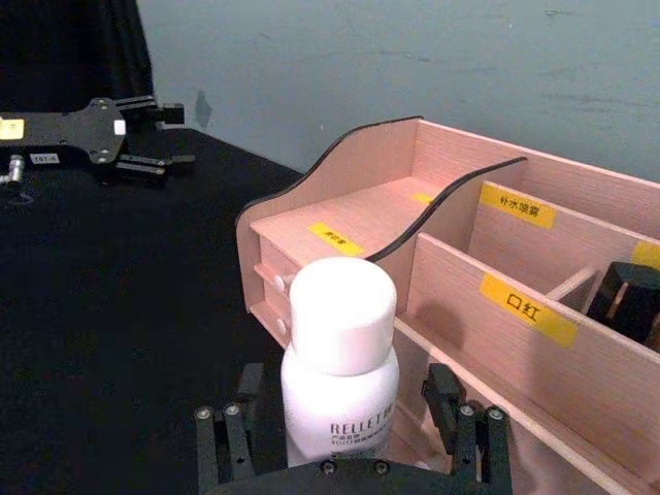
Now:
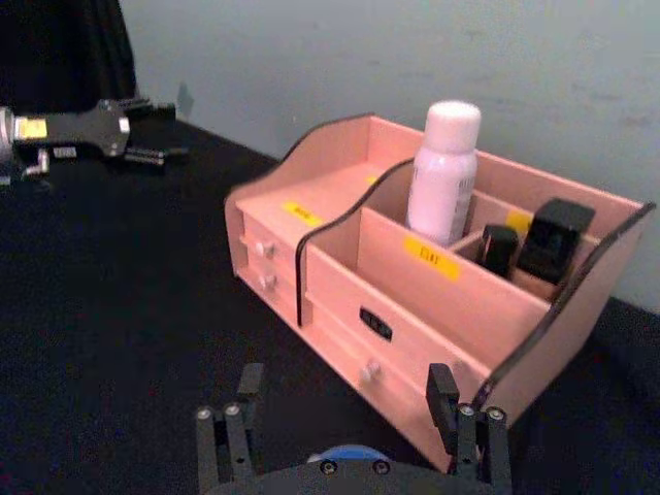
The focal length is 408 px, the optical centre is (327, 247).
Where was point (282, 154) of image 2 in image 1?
[308, 165]
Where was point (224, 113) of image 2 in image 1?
[243, 123]
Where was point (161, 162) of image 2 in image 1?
[160, 172]
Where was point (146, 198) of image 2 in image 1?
[151, 214]
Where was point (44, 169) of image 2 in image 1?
[16, 178]
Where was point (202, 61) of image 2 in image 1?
[222, 66]
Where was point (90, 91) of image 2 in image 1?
hidden
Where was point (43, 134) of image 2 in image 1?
[19, 136]
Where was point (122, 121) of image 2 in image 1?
[117, 122]
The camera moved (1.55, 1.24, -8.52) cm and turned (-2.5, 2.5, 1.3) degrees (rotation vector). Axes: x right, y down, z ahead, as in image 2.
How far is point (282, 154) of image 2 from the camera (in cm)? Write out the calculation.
In image 1: (308, 165)
Lens distortion: small
Corrected for the turn = (308, 165) rotated by (2.5, -2.5, -1.3) degrees = (288, 147)
Disparity in y = 147 − 154 = -7 px, too small to triangulate
Estimated depth ≈ 69.9 cm
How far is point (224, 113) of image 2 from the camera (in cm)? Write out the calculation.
In image 1: (243, 123)
Lens distortion: small
Corrected for the turn = (243, 123) rotated by (2.5, -2.5, -1.3) degrees = (220, 104)
Disparity in y = 104 − 113 = -9 px, too small to triangulate
Estimated depth ≈ 77.0 cm
